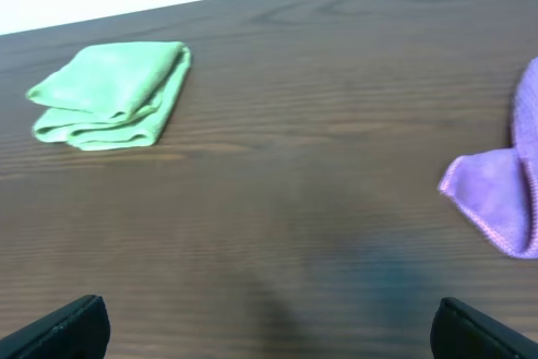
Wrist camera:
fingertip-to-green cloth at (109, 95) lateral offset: 16 centimetres to the left
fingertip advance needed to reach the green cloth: 29 centimetres
